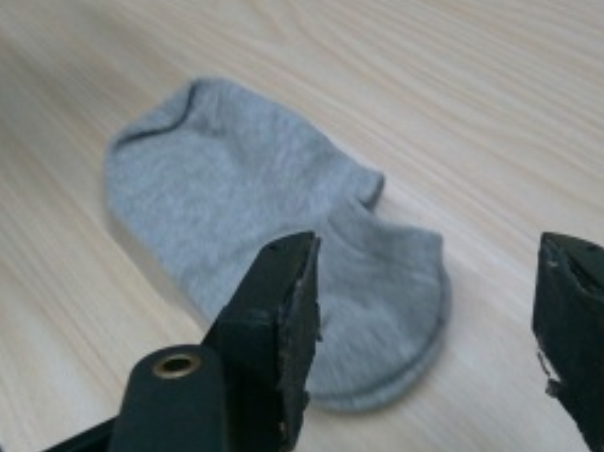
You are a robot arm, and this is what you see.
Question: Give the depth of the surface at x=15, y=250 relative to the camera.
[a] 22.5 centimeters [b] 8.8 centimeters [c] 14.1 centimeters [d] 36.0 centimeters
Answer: a

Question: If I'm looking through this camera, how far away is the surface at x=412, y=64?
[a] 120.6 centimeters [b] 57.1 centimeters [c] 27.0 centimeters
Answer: c

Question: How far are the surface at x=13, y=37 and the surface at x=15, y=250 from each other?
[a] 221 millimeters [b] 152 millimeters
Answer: b

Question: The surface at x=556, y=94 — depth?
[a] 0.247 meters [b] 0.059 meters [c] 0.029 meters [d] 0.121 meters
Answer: a

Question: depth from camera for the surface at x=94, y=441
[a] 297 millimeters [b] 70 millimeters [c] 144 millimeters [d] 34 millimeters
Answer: b

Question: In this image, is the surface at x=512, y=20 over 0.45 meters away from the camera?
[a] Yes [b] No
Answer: b

